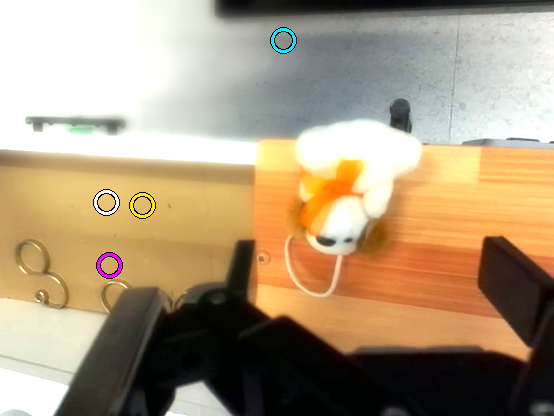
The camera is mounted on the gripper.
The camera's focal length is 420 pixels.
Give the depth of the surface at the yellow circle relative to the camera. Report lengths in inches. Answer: about 14.4 inches
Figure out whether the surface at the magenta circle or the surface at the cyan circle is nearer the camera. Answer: the surface at the magenta circle
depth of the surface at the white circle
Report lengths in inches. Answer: about 14.9 inches
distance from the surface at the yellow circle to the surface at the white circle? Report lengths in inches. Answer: about 1.4 inches
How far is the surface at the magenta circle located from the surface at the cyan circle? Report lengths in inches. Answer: about 22.7 inches
